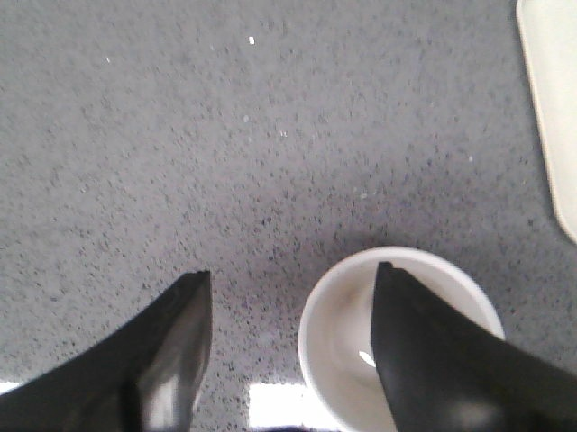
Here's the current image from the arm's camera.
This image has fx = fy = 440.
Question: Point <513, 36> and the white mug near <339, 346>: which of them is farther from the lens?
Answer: Point <513, 36>.

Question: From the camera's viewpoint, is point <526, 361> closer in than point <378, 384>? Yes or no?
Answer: Yes.

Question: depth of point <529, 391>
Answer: 0.064 m.

